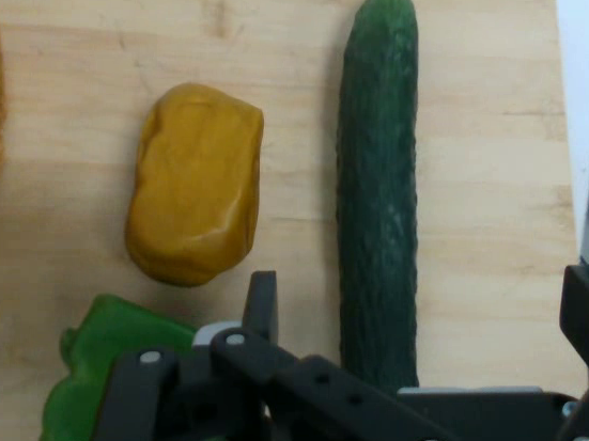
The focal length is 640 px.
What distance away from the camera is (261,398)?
12.3 centimetres

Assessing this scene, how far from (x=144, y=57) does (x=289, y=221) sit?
0.377 feet

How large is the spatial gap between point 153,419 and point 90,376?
0.141m

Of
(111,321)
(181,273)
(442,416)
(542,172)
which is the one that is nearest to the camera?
(442,416)

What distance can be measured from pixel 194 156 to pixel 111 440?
0.607 feet

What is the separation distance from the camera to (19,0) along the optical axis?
34.1cm

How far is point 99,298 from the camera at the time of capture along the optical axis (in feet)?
0.845

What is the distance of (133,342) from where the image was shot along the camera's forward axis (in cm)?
24.3

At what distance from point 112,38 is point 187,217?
126 millimetres

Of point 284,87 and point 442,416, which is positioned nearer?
point 442,416

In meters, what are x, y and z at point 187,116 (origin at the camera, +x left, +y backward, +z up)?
(0.047, -0.284, 0.045)

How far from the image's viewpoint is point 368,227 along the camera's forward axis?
0.289m

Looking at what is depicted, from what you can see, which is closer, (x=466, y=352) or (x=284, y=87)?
(x=466, y=352)

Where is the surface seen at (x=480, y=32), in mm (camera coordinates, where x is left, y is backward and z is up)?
(-103, -356, 104)

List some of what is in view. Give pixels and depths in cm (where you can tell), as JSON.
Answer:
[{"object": "green pepper", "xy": [98, 380]}, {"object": "wooden cutting board", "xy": [482, 119], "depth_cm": 34.2}, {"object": "long dark green cucumber", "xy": [377, 183], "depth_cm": 29.2}]

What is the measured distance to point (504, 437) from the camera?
0.345ft

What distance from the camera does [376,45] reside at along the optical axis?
0.311 m

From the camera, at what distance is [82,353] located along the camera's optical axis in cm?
24.4
